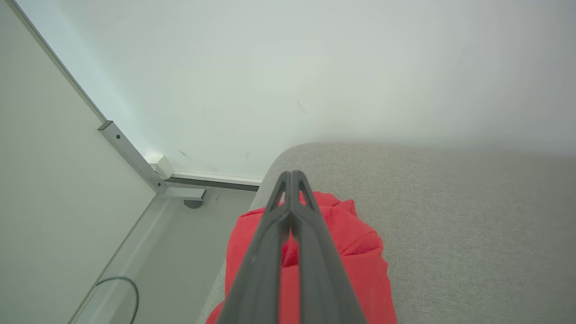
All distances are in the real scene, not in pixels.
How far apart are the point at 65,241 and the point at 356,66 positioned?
0.803m

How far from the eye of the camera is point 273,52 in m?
0.453

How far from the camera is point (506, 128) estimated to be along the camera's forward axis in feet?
1.458

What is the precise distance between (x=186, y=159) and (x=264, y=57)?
17.72 inches

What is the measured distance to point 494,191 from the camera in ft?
1.066

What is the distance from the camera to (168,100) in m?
0.591

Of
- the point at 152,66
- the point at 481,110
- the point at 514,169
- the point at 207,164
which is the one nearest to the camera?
the point at 514,169

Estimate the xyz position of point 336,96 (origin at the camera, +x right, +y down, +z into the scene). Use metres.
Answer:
(0.107, -0.169, 0.485)

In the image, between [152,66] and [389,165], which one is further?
[152,66]

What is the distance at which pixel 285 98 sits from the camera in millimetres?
516

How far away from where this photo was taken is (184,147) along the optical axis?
27.57 inches

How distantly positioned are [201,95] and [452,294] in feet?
2.025

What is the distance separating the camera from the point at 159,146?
720 millimetres

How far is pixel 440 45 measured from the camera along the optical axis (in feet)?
1.248

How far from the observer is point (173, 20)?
1.475ft

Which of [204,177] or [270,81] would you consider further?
[204,177]

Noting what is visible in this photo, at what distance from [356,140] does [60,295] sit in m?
0.832

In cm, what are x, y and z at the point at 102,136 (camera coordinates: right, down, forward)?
(-53.4, -10.3, 60.9)

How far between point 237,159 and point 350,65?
417 millimetres

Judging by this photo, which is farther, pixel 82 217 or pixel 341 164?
pixel 82 217

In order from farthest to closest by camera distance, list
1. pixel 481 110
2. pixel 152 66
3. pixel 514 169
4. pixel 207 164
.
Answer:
pixel 207 164, pixel 152 66, pixel 481 110, pixel 514 169

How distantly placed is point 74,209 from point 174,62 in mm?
458

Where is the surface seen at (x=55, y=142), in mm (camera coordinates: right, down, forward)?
(-562, -72, 499)
